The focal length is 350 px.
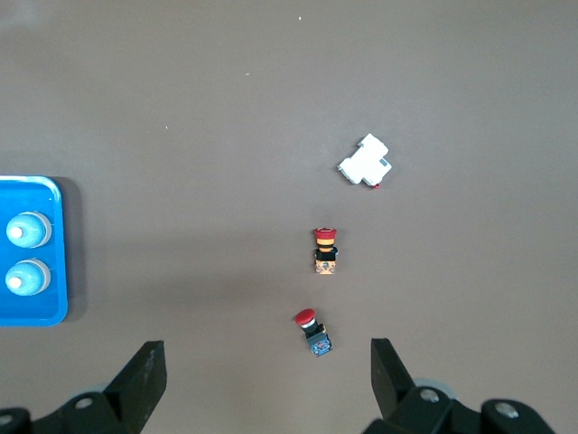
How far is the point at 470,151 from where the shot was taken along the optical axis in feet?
1.993

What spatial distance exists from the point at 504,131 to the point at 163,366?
0.661 metres

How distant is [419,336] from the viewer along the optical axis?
25.21 inches

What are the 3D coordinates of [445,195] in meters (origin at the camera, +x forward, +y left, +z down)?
(0.615, -0.273, -0.040)

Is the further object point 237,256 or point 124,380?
point 237,256

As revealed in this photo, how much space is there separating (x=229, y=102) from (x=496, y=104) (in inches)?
18.13

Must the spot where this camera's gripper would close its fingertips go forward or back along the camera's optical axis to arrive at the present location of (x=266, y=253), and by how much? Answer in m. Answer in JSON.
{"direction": "forward", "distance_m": 0.462}

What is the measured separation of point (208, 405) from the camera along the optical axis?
655mm

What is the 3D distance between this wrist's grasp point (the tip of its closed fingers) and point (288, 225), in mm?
460

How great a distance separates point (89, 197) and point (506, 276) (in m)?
0.761

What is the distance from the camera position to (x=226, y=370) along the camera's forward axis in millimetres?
648

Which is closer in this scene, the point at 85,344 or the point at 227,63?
the point at 227,63

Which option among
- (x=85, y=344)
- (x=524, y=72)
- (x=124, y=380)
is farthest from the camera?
(x=85, y=344)

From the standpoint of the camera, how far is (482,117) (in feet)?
1.974

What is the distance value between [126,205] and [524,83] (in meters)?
0.724

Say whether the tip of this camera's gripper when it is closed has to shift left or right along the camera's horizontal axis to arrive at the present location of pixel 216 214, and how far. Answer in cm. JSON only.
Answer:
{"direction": "left", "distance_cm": 12.2}

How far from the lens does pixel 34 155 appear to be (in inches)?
24.02

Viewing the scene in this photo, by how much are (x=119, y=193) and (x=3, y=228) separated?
22.1cm

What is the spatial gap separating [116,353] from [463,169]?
2.345 ft

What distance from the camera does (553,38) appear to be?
1.929 feet

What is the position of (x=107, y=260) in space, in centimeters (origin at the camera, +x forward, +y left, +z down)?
(62.8, 33.3, 7.7)

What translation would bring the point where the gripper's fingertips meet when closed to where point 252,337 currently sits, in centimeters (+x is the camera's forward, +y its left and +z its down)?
(47.8, 6.1, 15.9)

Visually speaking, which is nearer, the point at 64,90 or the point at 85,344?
the point at 64,90

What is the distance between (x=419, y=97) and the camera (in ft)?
1.965

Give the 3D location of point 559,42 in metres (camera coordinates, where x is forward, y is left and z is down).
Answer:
(0.589, -0.455, -0.298)

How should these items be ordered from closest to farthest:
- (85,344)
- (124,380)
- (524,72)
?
(124,380) → (524,72) → (85,344)

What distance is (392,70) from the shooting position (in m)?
0.595
